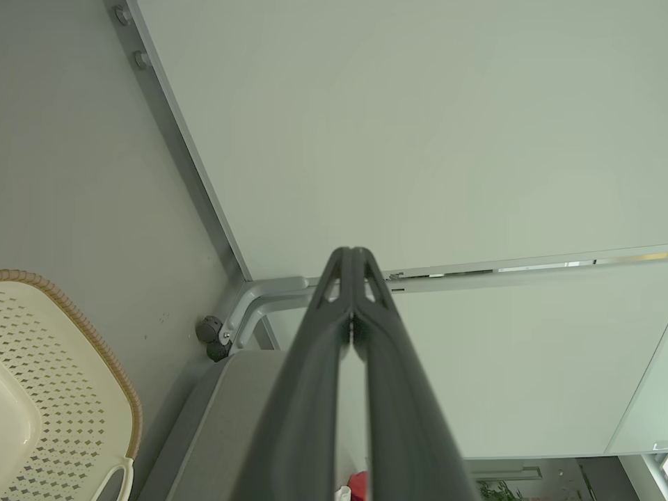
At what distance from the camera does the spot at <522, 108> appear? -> ~62 centimeters
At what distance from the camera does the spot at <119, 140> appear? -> ~64 centimeters
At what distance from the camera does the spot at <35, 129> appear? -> ~49 centimeters
